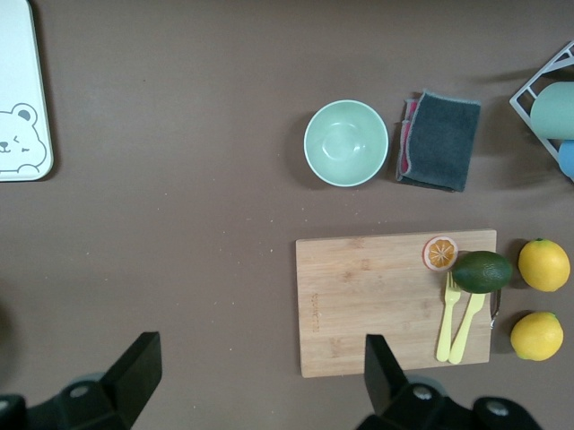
The camera sees pixel (19, 356) at a depth of 57 cm.
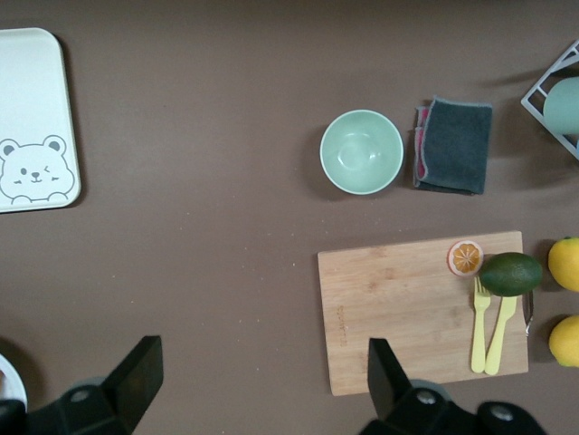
The camera sees pixel (378, 352) at a depth of 13 cm.
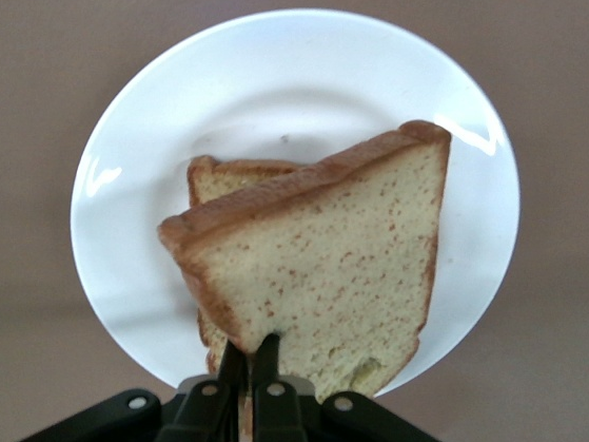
The camera sees pixel (442, 106) at a depth of 19 cm.
